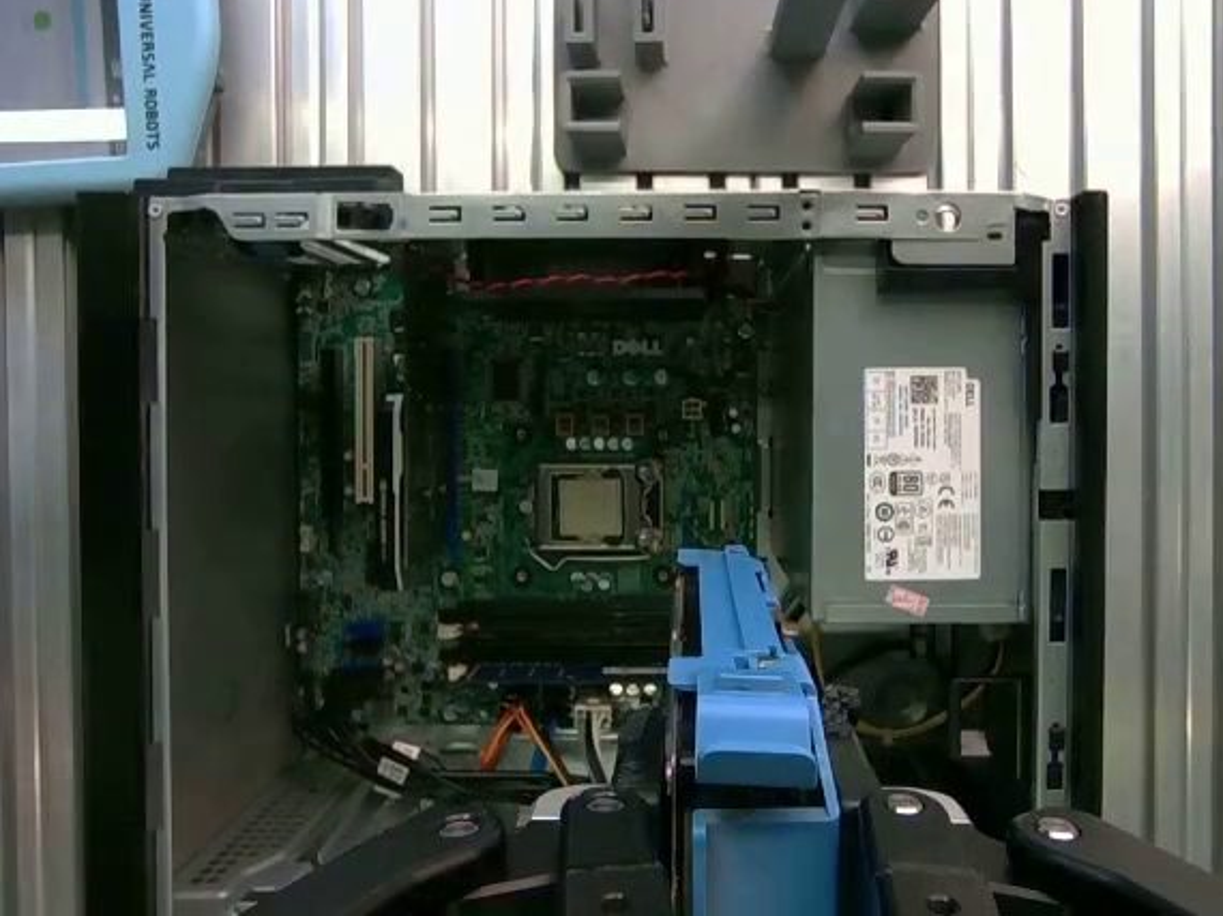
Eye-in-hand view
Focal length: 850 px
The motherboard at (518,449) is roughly 24 cm across.
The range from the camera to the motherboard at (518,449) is 45 cm.
